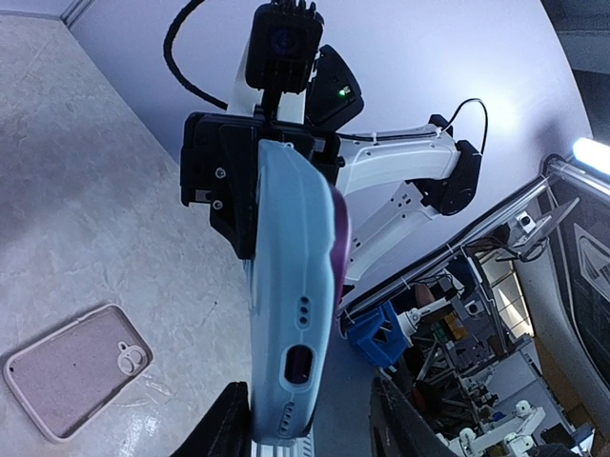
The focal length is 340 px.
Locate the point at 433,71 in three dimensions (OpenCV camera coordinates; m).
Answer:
(0.269, -0.333, 0.626)

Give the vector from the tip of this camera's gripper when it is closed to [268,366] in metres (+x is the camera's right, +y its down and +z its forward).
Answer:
(-0.009, -0.022, -0.027)

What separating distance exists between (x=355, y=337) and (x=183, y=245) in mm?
542

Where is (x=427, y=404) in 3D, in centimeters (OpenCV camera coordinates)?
(132.5, 191.1, 317.7)

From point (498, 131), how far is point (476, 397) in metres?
3.315

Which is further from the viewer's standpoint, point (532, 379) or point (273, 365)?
point (532, 379)

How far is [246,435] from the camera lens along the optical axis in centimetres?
8.1

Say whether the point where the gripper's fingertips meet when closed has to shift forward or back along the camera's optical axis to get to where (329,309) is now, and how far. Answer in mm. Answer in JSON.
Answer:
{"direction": "back", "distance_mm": 31}

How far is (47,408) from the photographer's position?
173mm

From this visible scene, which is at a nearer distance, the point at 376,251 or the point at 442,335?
the point at 376,251

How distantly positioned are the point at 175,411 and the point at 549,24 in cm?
103.7

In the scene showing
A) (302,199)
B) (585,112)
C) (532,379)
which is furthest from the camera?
(532,379)

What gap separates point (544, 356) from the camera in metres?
4.578

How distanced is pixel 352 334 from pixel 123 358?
670 mm

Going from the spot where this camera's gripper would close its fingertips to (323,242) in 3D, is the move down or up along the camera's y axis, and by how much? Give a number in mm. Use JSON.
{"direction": "up", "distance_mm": 48}

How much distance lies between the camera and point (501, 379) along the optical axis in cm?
301.2

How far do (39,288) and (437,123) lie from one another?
50.4 cm

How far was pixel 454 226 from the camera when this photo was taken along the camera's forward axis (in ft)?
2.627

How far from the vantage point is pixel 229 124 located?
0.188m

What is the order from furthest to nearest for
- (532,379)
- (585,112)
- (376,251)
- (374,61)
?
1. (532,379)
2. (585,112)
3. (374,61)
4. (376,251)

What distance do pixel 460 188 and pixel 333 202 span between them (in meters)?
0.433

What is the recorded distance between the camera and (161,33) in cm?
57.1

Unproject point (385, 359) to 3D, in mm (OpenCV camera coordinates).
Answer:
(219, 360, 867)

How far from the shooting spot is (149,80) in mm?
611

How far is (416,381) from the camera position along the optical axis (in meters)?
3.457

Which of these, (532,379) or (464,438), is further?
(532,379)

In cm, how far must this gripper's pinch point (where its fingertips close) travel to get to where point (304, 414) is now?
2.4
